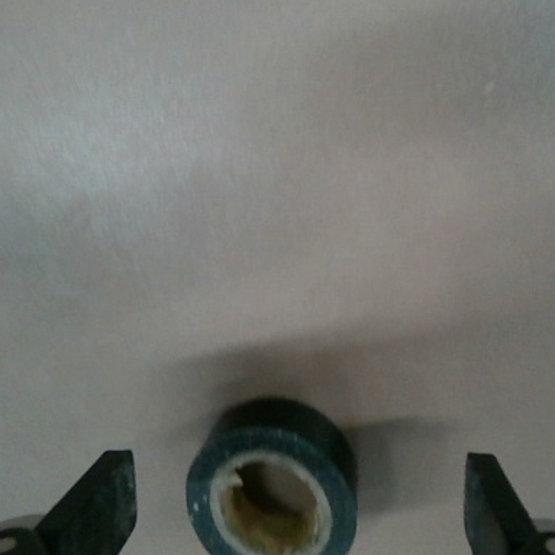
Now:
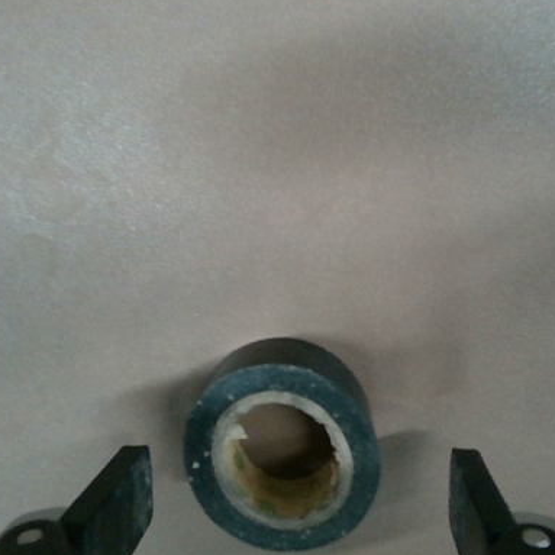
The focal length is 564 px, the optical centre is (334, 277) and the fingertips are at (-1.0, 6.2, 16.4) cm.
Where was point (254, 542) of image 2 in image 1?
out of view
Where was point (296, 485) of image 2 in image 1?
[287, 523]
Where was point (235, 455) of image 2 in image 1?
[232, 498]
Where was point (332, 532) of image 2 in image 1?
out of view
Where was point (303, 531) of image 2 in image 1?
out of view
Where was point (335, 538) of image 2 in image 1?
out of view
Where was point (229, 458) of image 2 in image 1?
[226, 501]
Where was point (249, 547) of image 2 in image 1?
out of view
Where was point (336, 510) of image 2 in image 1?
[317, 554]
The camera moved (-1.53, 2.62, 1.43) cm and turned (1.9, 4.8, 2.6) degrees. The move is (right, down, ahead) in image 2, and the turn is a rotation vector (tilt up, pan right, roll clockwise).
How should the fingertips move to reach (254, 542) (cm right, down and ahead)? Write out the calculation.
In image 1: out of view, so can't triangulate
Estimated depth ≈ 14.6 cm
Right of the camera = (x − centre x) × depth ÷ focal length = (254 − 334) × 14.6 ÷ 564 = -2.1 cm
Down from the camera = (y − centre y) × depth ÷ focal length = (542 − 277) × 14.6 ÷ 564 = 6.9 cm
From the fingertips = (right, down, depth) − fingertips = (-2.1, 6.9, 14.6) − (-1.0, 6.2, 16.4) = (-1.1, 0.7, -1.8) cm
Between the fingers? yes
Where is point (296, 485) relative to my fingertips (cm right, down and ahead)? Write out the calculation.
In image 1: (287, 523)
Lens distortion: small
Without the rotation = (287, 523) rotated by (-1.9, -4.8, -2.6) degrees = (250, 551)
Disparity in y = 551 − 485 = 66 px
Pixels from centre = 551 − 277 = 274 px
Depth = (focal length × move down − pixels from centre × move ahead) ÷ disparity = (564 × 2.62 − 274 × 1.43) ÷ 66 = (1477.68 − 391.82) ÷ 66 = 1085.86 ÷ 66 = 16.5 cm
Right of the camera = (x − centre x) × depth ÷ focal length = (296 − 334) × 16.5 ÷ 564 = -1.1 cm
Down from the camera = (y − centre y) × depth ÷ focal length = (485 − 277) × 16.5 ÷ 564 = 6.1 cm
From the fingertips = (right, down, depth) − fingertips = (-1.1, 6.1, 16.5) − (-1.0, 6.2, 16.4) = (-0.1, -0.1, 0.1) cm
Between the fingers? yes
